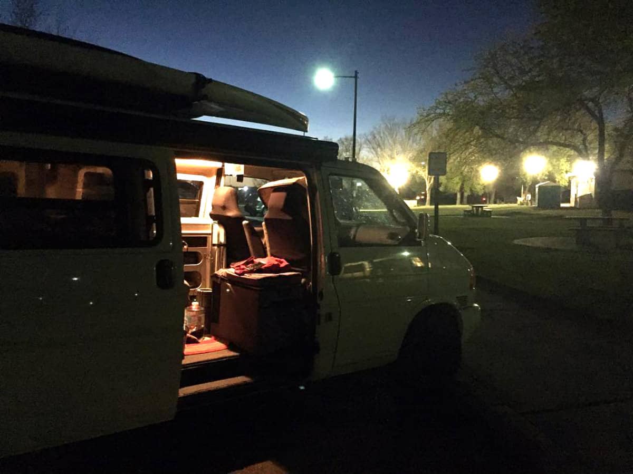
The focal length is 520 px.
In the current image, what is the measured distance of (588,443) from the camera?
4.14 metres

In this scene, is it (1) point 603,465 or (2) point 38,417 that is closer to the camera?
(2) point 38,417

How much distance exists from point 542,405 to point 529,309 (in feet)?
13.9

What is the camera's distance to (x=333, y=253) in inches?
159

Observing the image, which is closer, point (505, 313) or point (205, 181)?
point (205, 181)

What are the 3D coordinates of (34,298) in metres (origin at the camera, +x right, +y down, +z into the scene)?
(-1.45, 0.32, 2.70)

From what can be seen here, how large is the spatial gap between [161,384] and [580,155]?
894 inches

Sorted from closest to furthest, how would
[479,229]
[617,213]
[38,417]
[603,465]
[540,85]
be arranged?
[38,417] → [603,465] → [540,85] → [479,229] → [617,213]

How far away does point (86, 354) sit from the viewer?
290 centimetres

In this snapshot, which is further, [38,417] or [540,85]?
[540,85]

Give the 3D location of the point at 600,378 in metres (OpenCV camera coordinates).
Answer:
(3.04, 1.51, 5.61)

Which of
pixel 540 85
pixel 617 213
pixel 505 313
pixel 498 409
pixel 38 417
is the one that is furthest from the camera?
pixel 617 213

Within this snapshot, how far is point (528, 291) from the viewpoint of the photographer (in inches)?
387

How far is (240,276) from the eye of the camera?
441cm

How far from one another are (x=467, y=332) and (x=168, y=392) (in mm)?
3074

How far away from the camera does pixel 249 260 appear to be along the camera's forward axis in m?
4.88

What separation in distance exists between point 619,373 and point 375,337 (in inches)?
127

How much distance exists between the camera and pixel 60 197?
2938 mm

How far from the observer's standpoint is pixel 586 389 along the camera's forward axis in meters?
5.28

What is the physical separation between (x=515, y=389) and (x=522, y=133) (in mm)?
17347

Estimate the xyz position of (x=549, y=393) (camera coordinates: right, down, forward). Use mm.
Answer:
(2306, 1543, 5184)

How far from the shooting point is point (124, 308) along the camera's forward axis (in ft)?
9.88

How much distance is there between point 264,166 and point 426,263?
175cm
